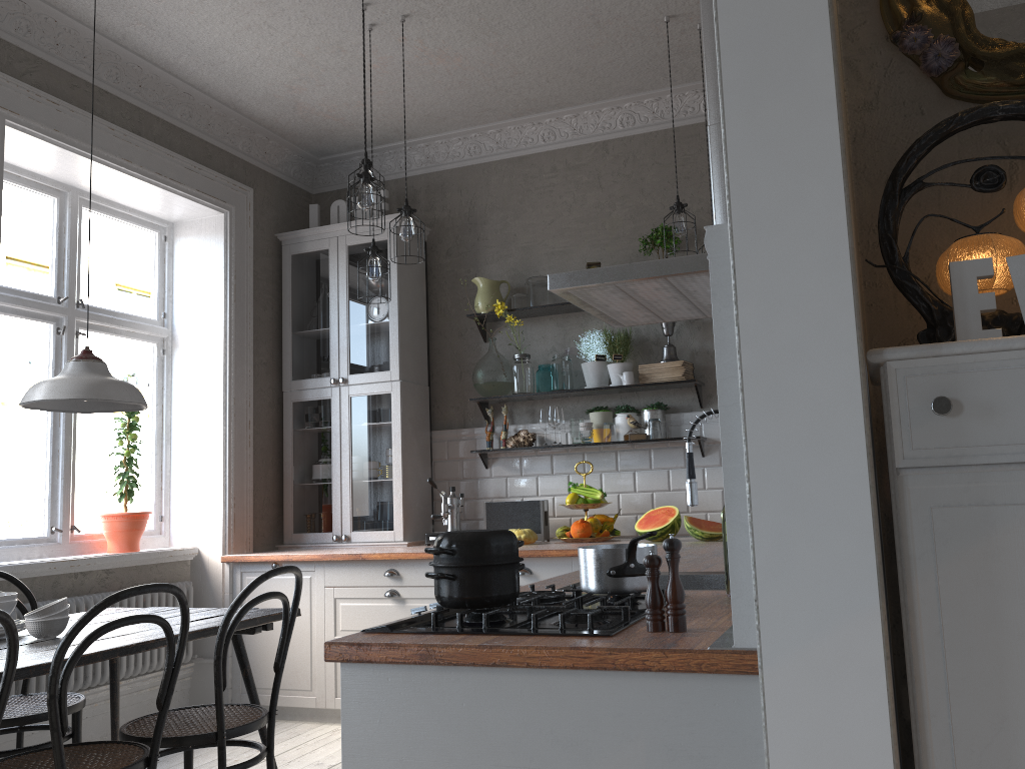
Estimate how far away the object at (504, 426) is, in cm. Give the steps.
Edges: (506, 404), (503, 448)
Real size ~ 25.7 cm
Apparent size = sqrt((506 - 503)**2 + (448 - 404)**2) = 44 px
Focal length ~ 890 px
Depth = focal length * real size / apparent size = 890 * 25.7 / 44 = 519.8 cm
